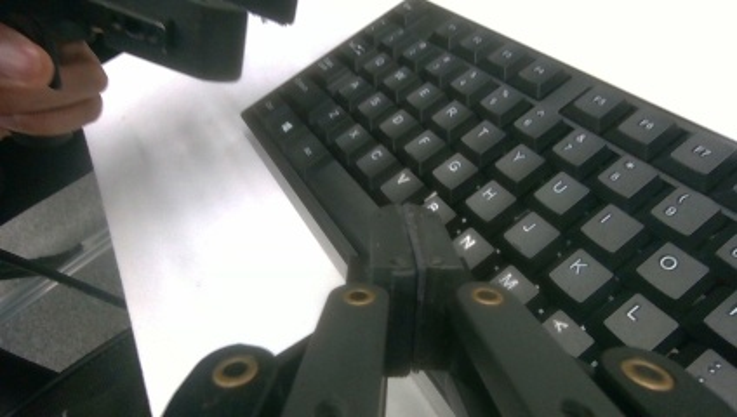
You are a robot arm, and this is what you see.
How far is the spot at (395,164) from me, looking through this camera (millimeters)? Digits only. 156
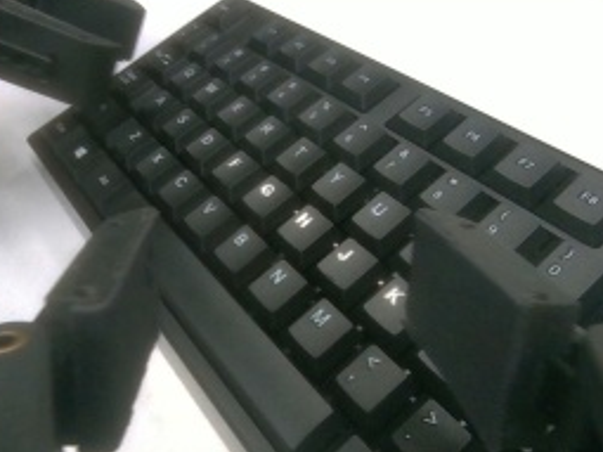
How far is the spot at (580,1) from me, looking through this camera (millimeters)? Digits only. 235
